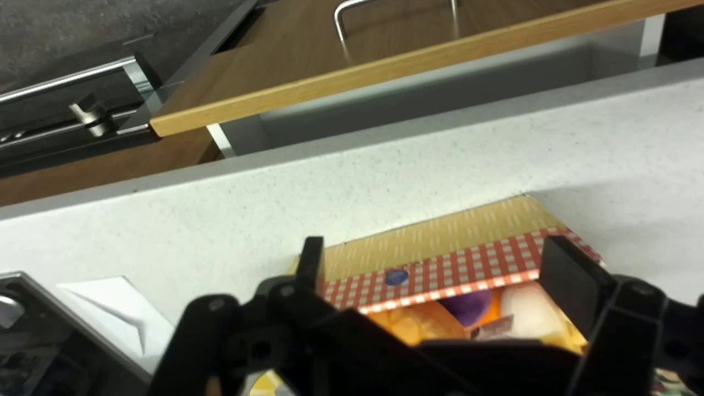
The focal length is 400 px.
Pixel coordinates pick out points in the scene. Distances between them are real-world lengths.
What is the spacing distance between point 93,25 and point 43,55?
0.726 ft

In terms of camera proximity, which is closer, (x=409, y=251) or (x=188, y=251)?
(x=409, y=251)

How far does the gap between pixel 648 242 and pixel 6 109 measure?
92.5 centimetres

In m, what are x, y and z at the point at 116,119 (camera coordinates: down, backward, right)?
(-0.110, -0.563, -0.331)

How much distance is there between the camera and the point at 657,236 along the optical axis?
1.157 ft

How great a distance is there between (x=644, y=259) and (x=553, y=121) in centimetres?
18.7

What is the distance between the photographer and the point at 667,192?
320 mm

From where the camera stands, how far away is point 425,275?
11.62 inches

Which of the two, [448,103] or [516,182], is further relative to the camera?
[448,103]

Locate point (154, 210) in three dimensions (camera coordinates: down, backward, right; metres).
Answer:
(0.011, -0.375, -0.185)

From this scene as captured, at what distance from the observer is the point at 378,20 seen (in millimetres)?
377

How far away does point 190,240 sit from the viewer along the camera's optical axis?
39.9 cm

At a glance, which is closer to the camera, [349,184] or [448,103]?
[349,184]

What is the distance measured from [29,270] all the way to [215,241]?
230mm

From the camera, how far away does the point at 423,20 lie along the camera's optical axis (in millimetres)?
343

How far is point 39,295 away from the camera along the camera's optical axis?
1.541ft

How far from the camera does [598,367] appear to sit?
7.7 centimetres
